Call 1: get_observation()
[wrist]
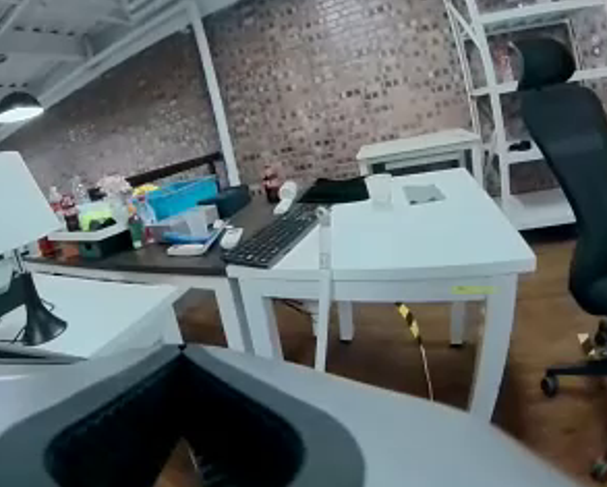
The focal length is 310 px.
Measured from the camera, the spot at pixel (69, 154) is 3.47 metres away.
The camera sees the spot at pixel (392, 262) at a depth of 0.62 metres.
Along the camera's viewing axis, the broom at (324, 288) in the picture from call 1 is 0.62 metres out.
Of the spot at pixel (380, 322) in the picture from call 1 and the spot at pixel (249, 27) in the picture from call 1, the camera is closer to the spot at pixel (380, 322) in the picture from call 1.
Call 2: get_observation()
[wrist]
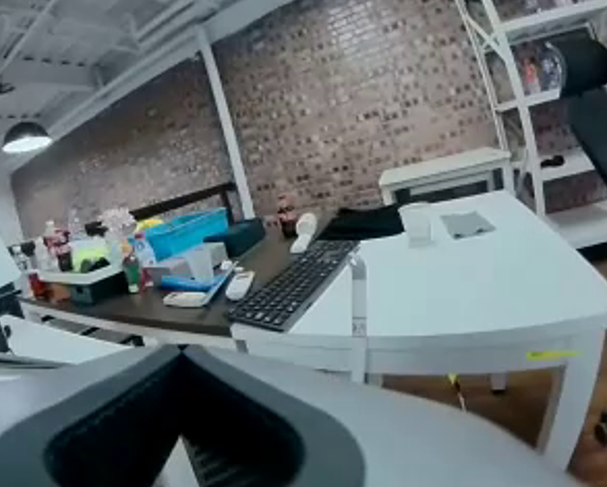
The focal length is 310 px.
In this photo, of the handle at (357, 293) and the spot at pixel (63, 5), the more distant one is the spot at pixel (63, 5).
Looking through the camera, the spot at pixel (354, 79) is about 2.39 metres away.
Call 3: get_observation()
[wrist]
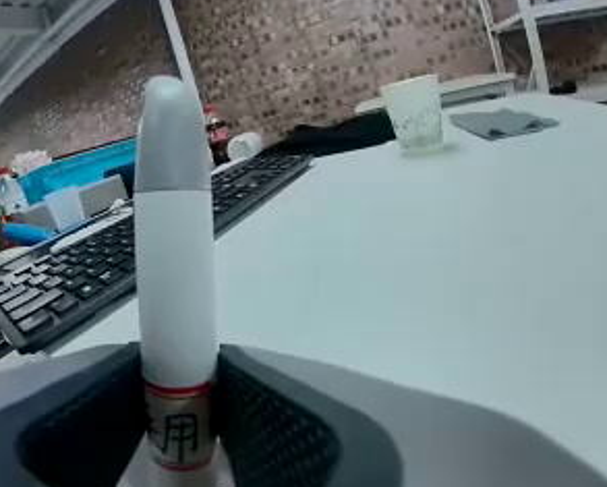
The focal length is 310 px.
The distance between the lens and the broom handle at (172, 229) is 0.08 metres.
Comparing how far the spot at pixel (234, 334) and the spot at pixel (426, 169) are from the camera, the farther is the spot at pixel (426, 169).
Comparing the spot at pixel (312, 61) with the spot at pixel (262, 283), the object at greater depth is the spot at pixel (312, 61).
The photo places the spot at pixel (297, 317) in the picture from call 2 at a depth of 0.55 metres.
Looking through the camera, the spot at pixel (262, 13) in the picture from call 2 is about 2.36 metres away.
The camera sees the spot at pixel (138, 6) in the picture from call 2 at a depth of 2.18 metres.
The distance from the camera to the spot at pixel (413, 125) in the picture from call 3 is 0.37 metres.
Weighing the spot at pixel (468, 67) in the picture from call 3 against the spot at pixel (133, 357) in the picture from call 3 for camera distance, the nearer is the spot at pixel (133, 357) in the picture from call 3.
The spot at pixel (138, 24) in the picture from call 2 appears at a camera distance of 2.29 metres.
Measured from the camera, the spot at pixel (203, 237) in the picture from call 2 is 1.16 metres away.
